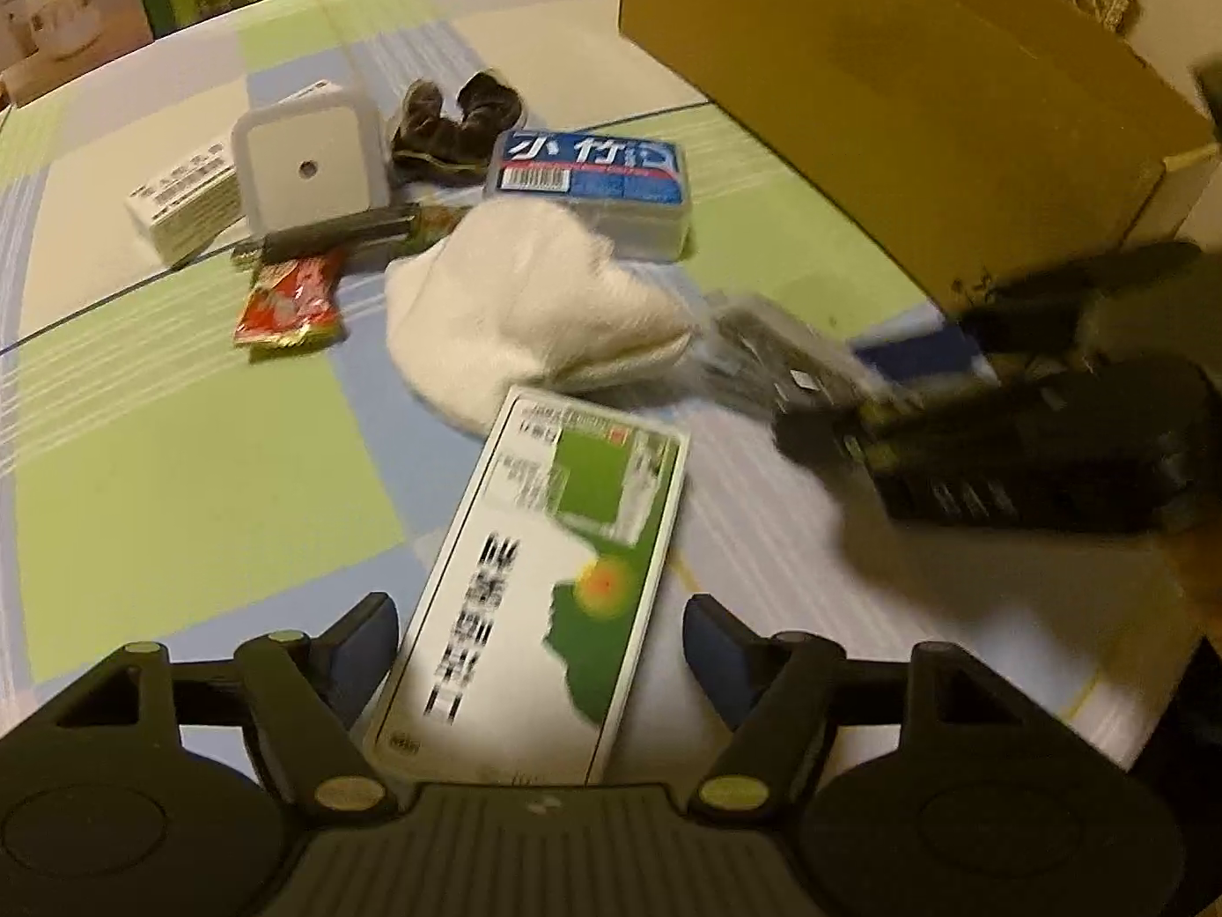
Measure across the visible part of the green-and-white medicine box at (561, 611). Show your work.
True span ≈ 5.7 cm
Edge pixels: (431, 572), (644, 637)
Span in pixels = √((644 − 431)² + (637 − 572)²) = 223 px
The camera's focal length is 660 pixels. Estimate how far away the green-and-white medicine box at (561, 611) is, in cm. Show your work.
Depth = focal length × true span ÷ span in pixels = 660 × 5.7 ÷ 223 = 16.9 cm
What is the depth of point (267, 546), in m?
0.199
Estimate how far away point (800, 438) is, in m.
0.209
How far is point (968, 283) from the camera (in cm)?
24.0
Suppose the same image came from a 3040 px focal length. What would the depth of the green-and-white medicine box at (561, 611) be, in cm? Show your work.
Depth = focal length × true span ÷ span in pixels = 3040 × 5.7 ÷ 223 = 77.7 cm
